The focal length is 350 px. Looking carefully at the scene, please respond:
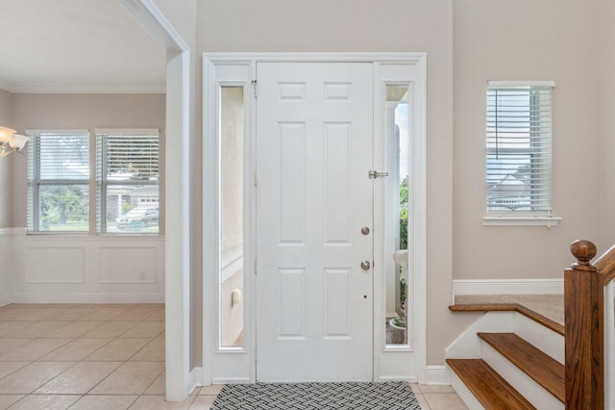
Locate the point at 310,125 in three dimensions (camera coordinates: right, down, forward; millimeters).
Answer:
(25, -585, 2561)

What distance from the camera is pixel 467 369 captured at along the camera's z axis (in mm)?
2406

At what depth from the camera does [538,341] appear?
90.0 inches

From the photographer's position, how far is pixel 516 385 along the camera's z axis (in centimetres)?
212

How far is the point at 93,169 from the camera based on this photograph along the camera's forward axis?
15.4ft

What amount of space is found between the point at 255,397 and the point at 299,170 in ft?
5.25

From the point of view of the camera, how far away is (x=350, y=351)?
254 centimetres

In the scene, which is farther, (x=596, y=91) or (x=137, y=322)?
(x=137, y=322)

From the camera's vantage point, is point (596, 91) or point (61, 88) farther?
point (61, 88)

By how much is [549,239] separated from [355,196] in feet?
5.62

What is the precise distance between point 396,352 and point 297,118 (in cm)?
187

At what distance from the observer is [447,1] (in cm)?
253

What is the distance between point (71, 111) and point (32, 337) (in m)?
2.87

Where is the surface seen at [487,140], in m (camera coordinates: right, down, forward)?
(1.50, -0.53, 2.89)

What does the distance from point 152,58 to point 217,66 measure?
69.0 inches

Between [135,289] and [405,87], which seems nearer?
[405,87]

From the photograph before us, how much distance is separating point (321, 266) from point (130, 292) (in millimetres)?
3357

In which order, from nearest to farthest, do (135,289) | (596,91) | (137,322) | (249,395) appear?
(249,395) < (596,91) < (137,322) < (135,289)

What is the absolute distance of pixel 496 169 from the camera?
2.90 m

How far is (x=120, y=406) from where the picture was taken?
2.30m

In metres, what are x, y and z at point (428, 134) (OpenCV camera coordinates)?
(0.88, -0.52, 2.53)

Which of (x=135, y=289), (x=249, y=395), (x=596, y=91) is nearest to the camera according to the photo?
(x=249, y=395)

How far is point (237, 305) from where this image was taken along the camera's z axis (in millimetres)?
2588
